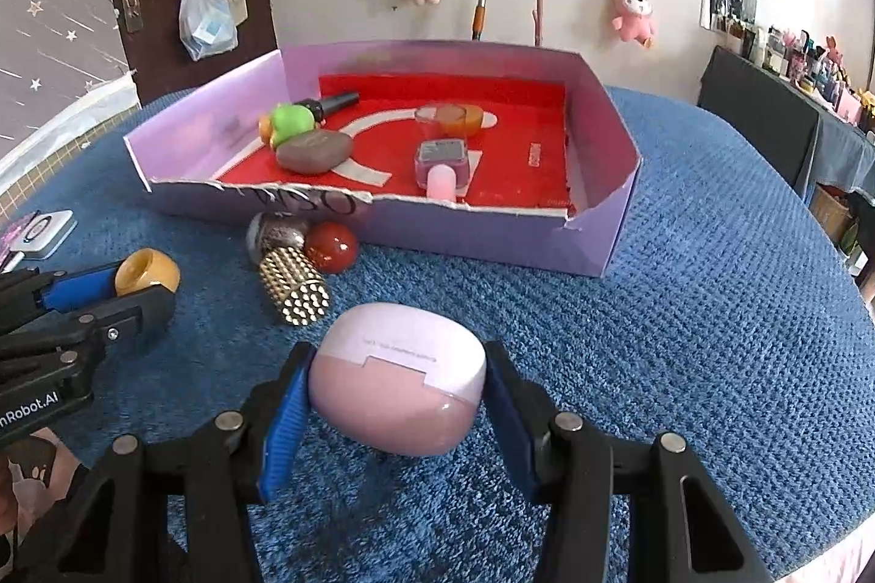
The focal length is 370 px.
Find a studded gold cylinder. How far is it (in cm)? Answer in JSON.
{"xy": [296, 287], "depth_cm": 15.8}
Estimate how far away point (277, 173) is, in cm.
27.0
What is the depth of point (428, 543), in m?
0.10
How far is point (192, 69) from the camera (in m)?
0.95
